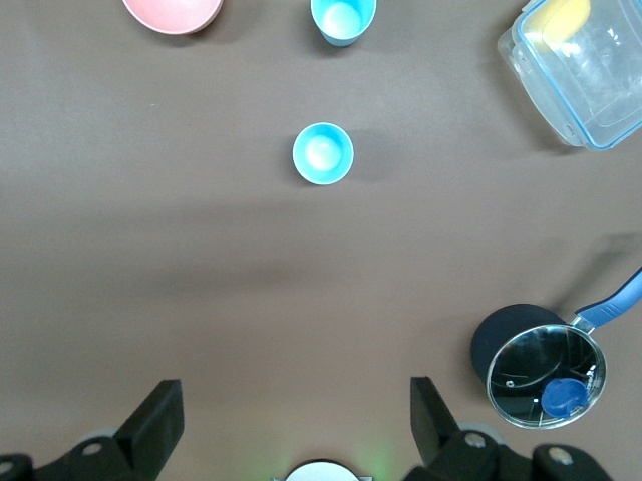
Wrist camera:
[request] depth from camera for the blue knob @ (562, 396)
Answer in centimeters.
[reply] Roughly 54.1 centimeters from the viewpoint.
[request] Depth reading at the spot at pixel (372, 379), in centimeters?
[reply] 65.4 centimeters, roughly.
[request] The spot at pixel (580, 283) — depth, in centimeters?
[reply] Approximately 60.9 centimeters.
